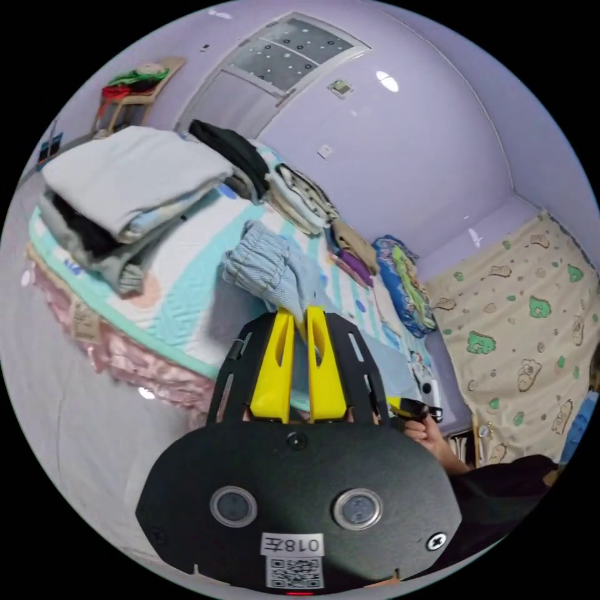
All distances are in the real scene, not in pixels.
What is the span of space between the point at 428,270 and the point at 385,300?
118.1cm

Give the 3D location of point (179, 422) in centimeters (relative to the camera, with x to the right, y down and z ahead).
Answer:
(-56.1, 54.0, 57.9)

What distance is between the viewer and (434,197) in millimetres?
1459

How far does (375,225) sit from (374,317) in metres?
1.43

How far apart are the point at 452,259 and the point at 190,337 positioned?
2.53m

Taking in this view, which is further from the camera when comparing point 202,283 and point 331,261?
point 331,261

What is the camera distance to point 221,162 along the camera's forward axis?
0.35 m

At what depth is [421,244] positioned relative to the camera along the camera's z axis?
75.74 inches

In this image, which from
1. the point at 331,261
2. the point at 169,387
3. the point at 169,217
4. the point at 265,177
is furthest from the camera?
the point at 331,261

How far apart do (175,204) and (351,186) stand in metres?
1.85

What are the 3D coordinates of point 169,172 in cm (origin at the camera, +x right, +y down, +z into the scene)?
(-25.5, -25.5, 21.9)

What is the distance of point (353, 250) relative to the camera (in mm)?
901

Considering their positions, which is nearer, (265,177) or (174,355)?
(174,355)

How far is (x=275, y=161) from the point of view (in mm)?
1132

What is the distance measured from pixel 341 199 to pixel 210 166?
1.71m

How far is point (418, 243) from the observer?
6.308 feet

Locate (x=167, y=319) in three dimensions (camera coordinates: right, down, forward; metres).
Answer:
(-0.225, 0.025, 0.244)

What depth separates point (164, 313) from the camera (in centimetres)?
24.1

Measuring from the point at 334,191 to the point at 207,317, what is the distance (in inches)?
73.65

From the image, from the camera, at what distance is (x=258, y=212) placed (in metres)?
0.60

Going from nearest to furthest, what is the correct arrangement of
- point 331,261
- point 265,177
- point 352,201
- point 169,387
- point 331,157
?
point 169,387
point 265,177
point 331,261
point 331,157
point 352,201

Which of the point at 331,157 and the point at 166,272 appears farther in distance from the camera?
the point at 331,157

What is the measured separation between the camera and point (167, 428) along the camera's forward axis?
517 millimetres
